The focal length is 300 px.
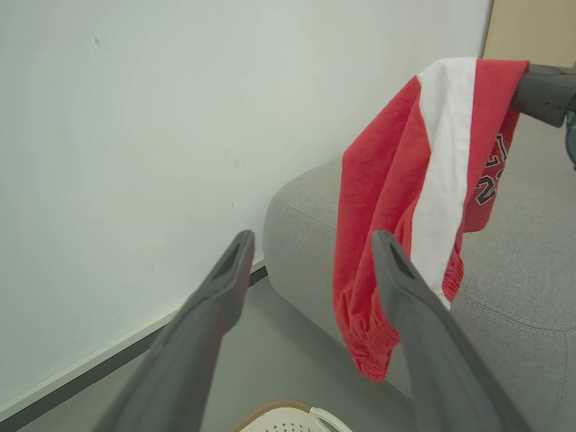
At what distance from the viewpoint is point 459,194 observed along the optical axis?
0.173m

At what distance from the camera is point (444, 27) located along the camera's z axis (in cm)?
99.9

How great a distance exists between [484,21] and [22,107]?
1.505m

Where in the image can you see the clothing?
(408, 198)

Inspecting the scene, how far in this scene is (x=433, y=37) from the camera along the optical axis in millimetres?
978

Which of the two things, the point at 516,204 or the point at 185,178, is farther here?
the point at 185,178

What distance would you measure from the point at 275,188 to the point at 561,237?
0.576m

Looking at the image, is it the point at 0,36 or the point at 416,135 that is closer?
the point at 416,135

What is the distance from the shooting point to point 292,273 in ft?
1.828

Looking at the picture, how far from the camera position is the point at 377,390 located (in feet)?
1.776

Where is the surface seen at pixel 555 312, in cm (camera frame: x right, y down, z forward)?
(30.5, 11.0, 29.9)

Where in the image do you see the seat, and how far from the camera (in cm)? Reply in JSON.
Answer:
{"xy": [530, 266], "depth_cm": 33.9}

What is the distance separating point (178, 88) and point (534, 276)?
0.615 m

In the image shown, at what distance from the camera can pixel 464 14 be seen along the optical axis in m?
1.037

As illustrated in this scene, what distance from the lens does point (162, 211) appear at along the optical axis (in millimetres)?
593

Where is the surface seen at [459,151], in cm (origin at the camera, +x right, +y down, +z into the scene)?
(10.8, -4.1, 17.8)

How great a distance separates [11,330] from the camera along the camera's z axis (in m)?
0.488

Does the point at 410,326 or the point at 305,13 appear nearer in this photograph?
the point at 410,326

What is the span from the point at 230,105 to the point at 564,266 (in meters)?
0.611
